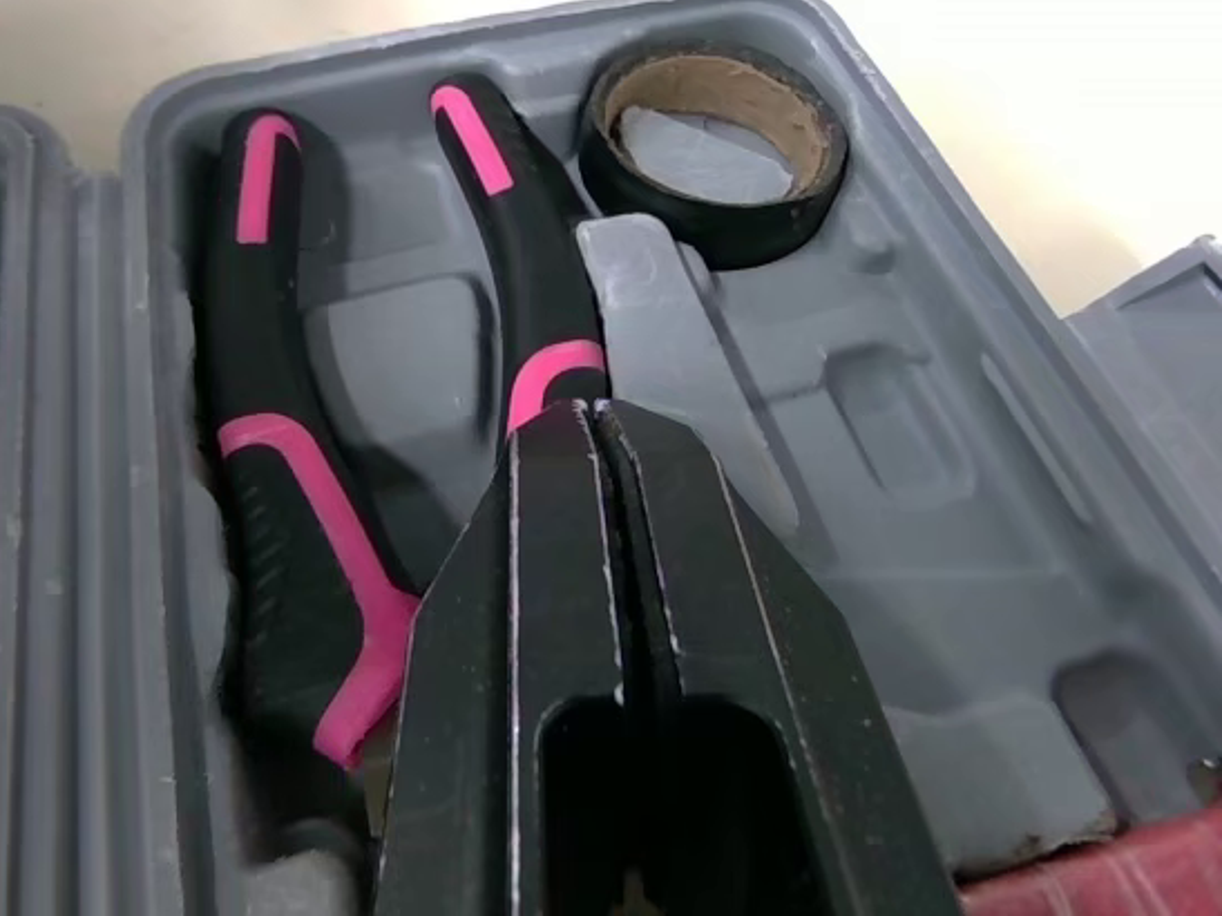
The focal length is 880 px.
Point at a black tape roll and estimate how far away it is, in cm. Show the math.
Location: (720, 150)
Edge pixels: (595, 85), (829, 207)
Size in the image = sqrt((829 - 595)^2 + (207 - 85)^2) = 264 px
True size ≈ 4.0 cm
Depth = focal length * true size / size in the image = 880 * 4.0 / 264 = 13.3 cm
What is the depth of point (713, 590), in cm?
6.1
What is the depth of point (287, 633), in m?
0.089
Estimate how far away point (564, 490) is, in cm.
7.2
